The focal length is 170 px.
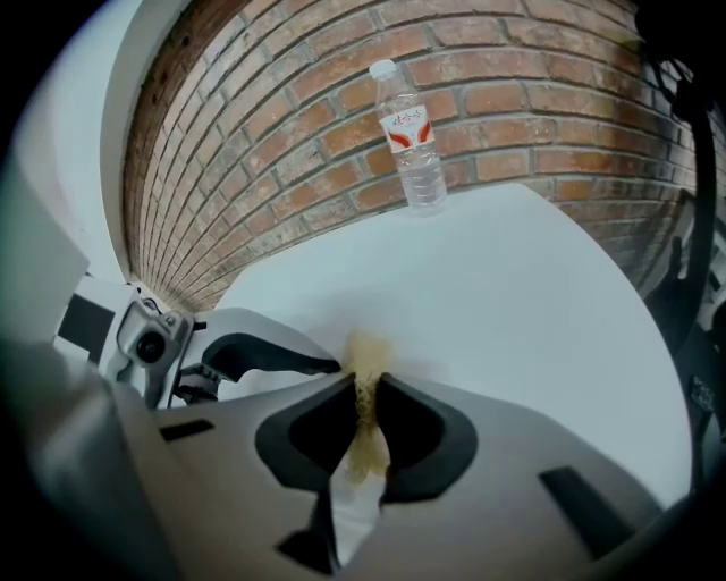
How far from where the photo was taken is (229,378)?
0.108 meters

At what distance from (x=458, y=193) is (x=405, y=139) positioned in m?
0.158

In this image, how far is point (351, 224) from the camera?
36.0 centimetres

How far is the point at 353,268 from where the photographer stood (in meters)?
0.239

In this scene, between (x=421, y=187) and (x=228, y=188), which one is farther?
(x=228, y=188)

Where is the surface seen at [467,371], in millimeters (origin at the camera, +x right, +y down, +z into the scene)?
(66, 56, 100)

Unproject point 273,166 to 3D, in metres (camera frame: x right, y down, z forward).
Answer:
(-0.196, -0.252, 0.280)

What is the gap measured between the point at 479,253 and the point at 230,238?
63.3 cm

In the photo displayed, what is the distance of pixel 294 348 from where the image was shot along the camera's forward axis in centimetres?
10.9

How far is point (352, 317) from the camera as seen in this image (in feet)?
0.579

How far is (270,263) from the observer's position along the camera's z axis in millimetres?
421

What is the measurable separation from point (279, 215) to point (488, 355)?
0.458 meters

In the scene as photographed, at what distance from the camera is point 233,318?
0.099m

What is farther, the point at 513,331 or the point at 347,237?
the point at 347,237

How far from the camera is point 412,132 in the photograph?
162mm

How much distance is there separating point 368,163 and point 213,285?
2.933ft

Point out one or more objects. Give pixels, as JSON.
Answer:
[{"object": "brick wall", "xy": [284, 102]}, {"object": "clear plastic water bottle", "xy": [412, 136]}, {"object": "yellow mesh sponge", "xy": [366, 350]}]

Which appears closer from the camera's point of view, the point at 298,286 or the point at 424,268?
the point at 424,268
